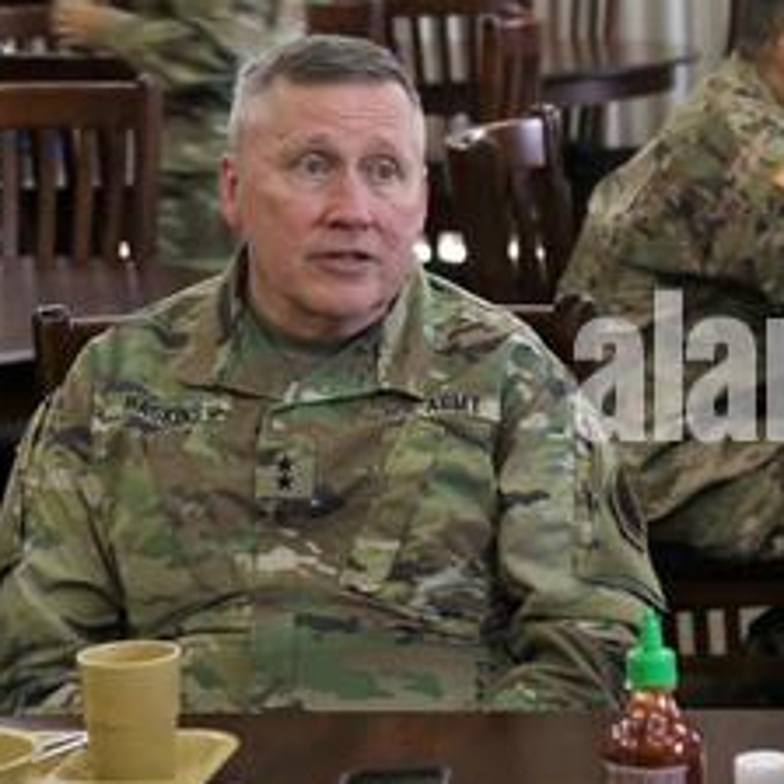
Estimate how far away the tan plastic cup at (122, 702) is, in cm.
425.6
